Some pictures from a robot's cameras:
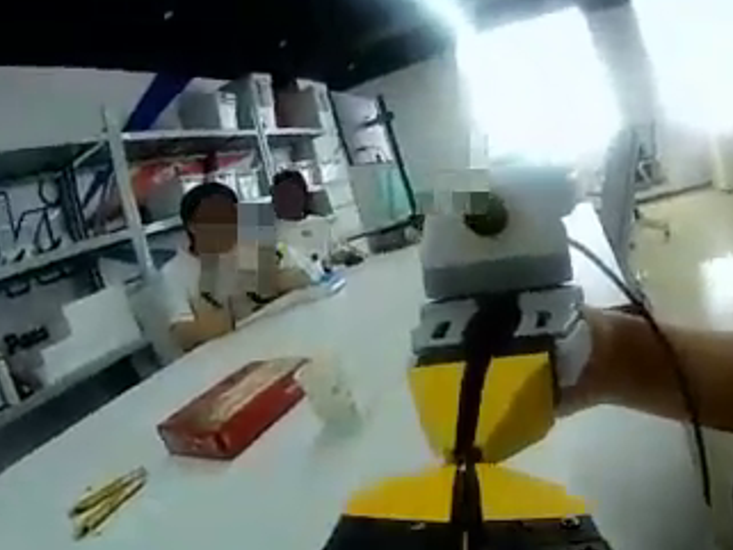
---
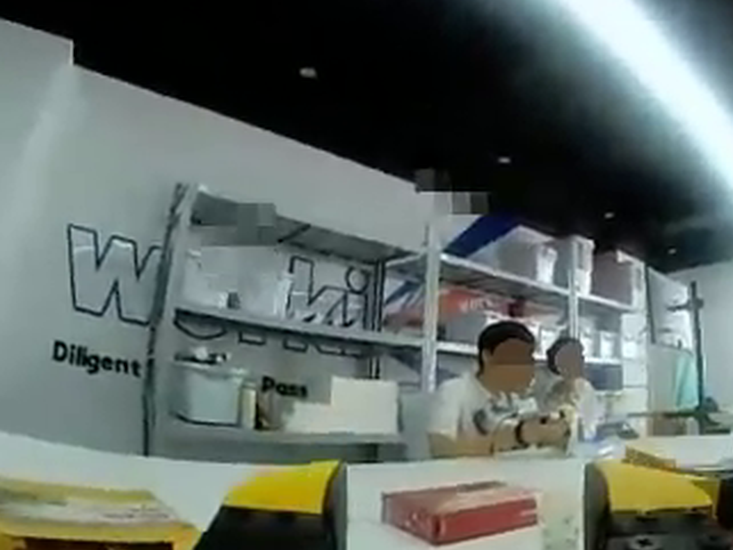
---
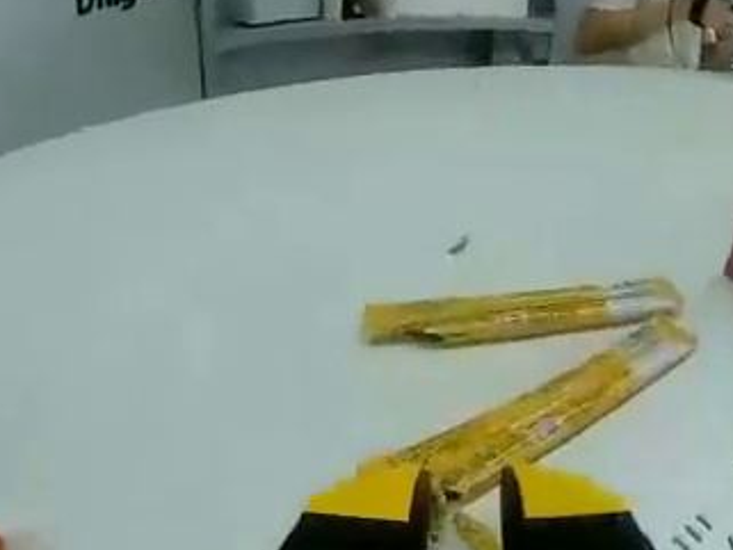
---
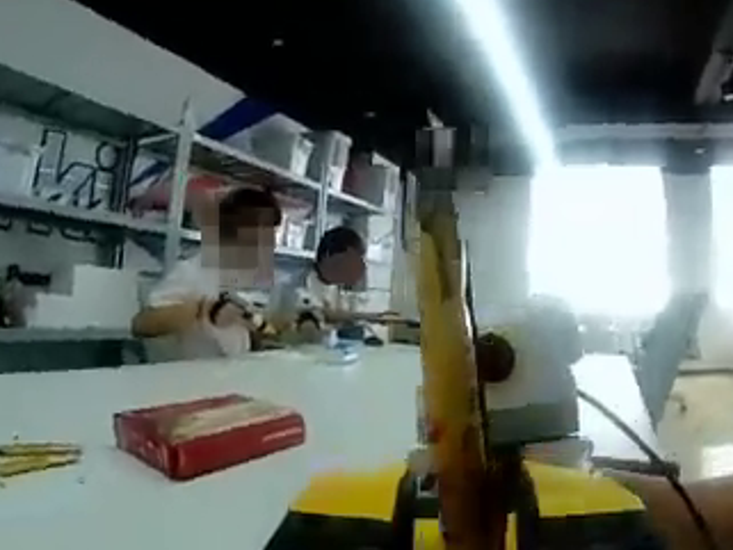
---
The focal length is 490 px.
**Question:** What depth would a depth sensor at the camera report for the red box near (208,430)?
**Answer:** 0.57 metres

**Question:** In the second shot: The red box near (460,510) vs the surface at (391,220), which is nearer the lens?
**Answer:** the red box near (460,510)

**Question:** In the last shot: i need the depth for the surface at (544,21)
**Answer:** 2.89 metres

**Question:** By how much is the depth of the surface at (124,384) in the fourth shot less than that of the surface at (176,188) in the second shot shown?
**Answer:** 1.74 metres

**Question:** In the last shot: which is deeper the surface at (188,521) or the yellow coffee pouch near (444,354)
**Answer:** the surface at (188,521)

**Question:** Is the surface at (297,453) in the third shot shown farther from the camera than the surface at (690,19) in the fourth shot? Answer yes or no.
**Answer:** no

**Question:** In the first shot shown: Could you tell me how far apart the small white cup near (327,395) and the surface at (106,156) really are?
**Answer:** 2.88 metres

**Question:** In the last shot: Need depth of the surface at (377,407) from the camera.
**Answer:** 0.95 metres

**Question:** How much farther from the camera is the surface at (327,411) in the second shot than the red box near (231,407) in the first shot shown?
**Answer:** 1.77 metres

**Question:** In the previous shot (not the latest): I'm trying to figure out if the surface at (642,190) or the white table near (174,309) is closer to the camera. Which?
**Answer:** the white table near (174,309)

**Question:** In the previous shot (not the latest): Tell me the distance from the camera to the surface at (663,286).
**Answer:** 0.21 metres

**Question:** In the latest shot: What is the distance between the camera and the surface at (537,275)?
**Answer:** 4.84 metres

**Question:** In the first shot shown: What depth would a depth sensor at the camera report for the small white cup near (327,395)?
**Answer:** 0.60 metres

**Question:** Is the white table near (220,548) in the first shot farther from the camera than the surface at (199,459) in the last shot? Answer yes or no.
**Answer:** no

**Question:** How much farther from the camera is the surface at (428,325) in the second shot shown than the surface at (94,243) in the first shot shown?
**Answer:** 0.49 metres

